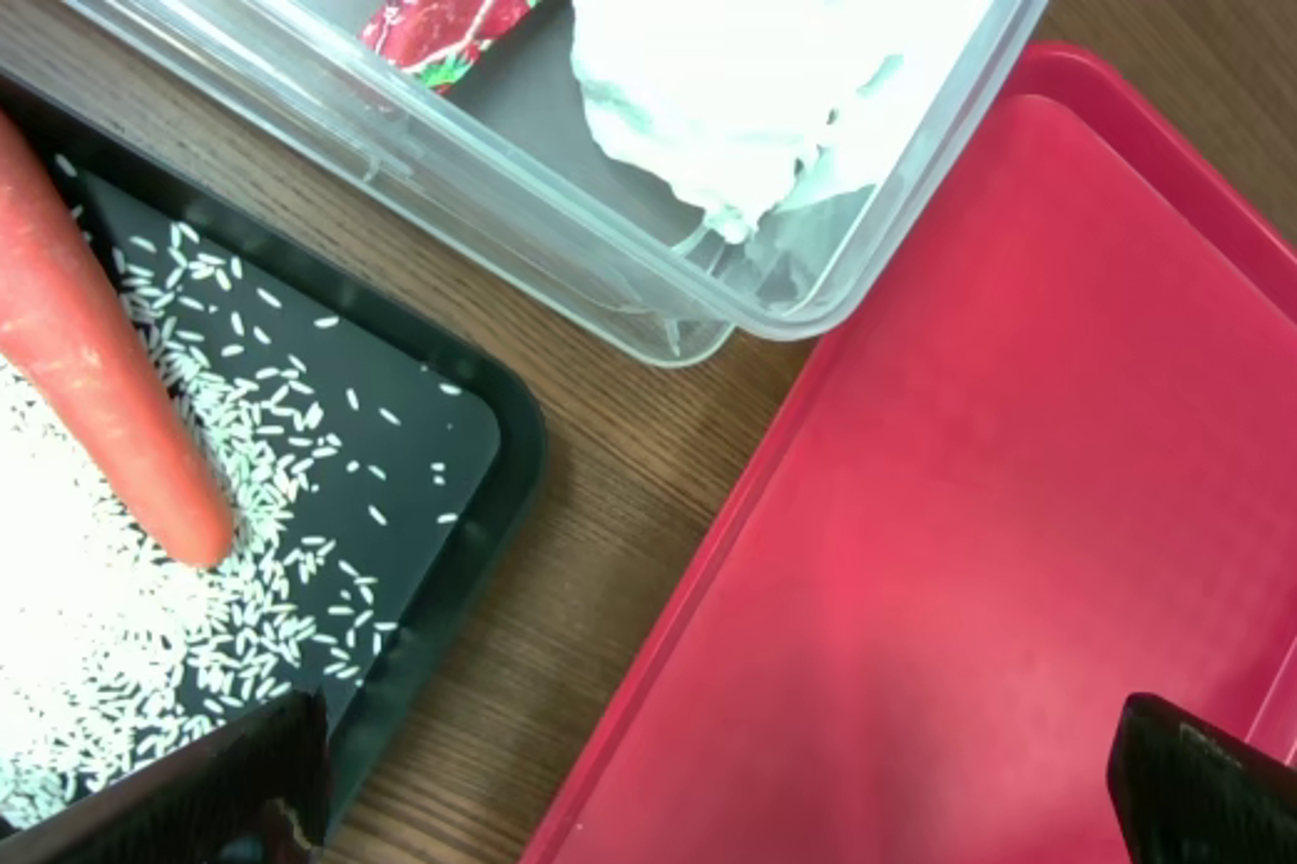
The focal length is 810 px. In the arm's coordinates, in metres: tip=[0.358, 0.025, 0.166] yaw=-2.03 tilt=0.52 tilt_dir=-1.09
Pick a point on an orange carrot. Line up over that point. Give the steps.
Orange carrot: at (18, 277)
Going straight down, the gripper lands at: (548, 529)
Error right in the image ~ -0.125 m
Error up in the image ~ 0.069 m
Image right, in the arm's axes = (cos(yaw), sin(yaw)) = (cos(-2.03), sin(-2.03)) = (-0.443, -0.896)
Image up, in the arm's axes = (-sin(yaw), cos(yaw)) = (0.896, -0.443)
Move = error right * image right + error up * image up = -0.125 * (-0.443, -0.896) + 0.069 * (0.896, -0.443) = (0.117, 0.081) m
Goal = tip + move = (0.358, 0.025) + (0.117, 0.081) = (0.475, 0.106) m
Distance to move = sqrt(0.117**2 + 0.081**2) = 0.142 m
Lined up before the move (within 0.02 m)? 0.142 >= 0.02, so no
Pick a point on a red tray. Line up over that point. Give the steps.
Red tray: at (1076, 499)
Going straight down, the gripper lands at: (548, 529)
Error right in the image ~ 0.211 m
Error up in the image ~ 0.005 m
Image right, in the arm's axes = (cos(yaw), sin(yaw)) = (cos(-2.03), sin(-2.03)) = (-0.443, -0.896)
Image up, in the arm's axes = (-sin(yaw), cos(yaw)) = (0.896, -0.443)
Move = error right * image right + error up * image up = 0.211 * (-0.443, -0.896) + 0.005 * (0.896, -0.443) = (-0.089, -0.191) m
Goal = tip + move = (0.358, 0.025) + (-0.089, -0.191) = (0.269, -0.166) m
Distance to move = sqrt((-0.089)**2 + (-0.191)**2) = 0.211 m
Lined up before the move (within 0.02 m)? 0.211 >= 0.02, so no
